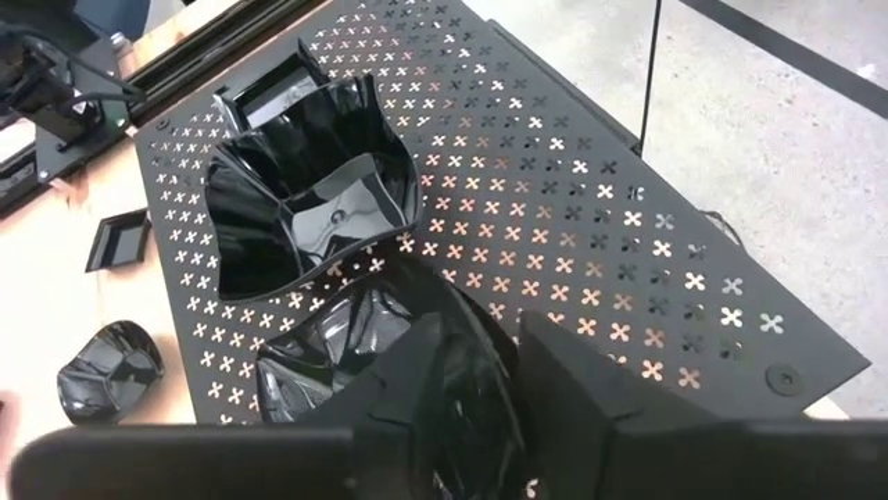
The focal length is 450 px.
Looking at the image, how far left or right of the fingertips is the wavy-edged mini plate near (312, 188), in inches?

2.9 inches left

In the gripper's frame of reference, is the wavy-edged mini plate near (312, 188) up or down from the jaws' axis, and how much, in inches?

0.3 inches up

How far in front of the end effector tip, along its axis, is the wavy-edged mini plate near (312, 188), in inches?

4.9 inches

